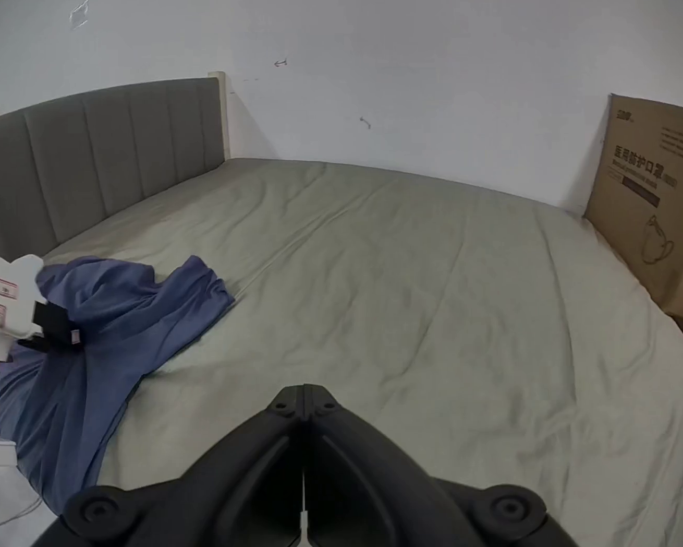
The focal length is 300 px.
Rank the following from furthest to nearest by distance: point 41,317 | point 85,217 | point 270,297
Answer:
point 85,217
point 270,297
point 41,317

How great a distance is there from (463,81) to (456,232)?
0.608 m

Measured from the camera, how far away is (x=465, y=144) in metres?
0.946

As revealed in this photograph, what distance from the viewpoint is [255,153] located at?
116.2 cm

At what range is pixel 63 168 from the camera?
45.8 cm

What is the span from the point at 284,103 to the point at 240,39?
13.54 inches

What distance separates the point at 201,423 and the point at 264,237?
385mm

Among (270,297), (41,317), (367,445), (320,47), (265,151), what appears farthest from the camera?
(265,151)

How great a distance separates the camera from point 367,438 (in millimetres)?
74

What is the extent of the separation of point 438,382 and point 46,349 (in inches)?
18.66

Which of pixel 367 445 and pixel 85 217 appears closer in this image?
pixel 367 445

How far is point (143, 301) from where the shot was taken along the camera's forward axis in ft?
1.141

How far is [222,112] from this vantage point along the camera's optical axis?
3.390 ft

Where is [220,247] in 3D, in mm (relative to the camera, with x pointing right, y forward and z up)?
(-225, 519, 49)

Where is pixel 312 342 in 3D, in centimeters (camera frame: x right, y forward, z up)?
(-3.4, 35.0, -8.3)

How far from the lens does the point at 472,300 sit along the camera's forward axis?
43.7 cm

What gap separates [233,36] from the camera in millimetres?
886

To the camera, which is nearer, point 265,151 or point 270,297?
point 270,297

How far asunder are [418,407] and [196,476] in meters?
0.272

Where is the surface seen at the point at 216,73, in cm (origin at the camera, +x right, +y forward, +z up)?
(-48.7, 95.5, 82.1)

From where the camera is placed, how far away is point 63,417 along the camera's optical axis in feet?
0.658

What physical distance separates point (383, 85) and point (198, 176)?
754 mm

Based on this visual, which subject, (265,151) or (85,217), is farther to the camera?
(265,151)
